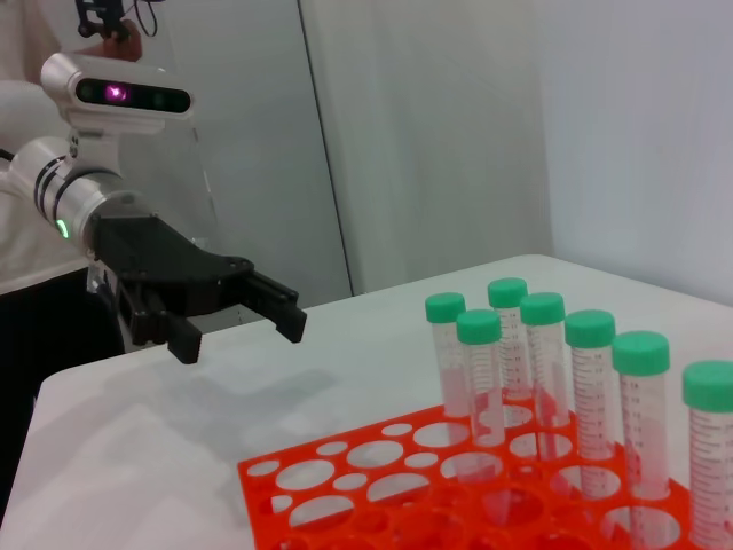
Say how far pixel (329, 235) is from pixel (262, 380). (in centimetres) ~176.2 cm.
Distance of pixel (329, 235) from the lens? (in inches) ~93.4 in.
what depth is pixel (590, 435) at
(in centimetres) ~29.8 cm.
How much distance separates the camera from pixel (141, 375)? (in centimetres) ~67.9 cm.
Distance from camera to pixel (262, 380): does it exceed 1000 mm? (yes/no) No.
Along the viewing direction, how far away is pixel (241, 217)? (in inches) ~89.4 in.
